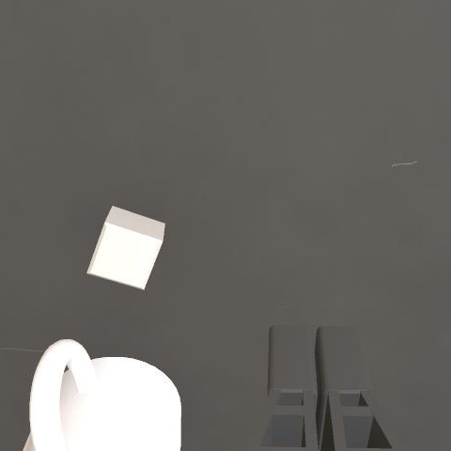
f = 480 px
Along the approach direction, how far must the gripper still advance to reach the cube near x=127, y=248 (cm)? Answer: 8.7 cm
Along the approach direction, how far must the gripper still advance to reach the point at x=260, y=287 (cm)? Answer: 11.4 cm
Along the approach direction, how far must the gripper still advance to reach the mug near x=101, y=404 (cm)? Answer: 5.9 cm
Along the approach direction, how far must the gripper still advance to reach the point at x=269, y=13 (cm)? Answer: 14.2 cm
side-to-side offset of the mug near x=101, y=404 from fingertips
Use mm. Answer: Left 88 mm
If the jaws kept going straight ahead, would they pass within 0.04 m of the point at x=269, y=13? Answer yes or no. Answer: No
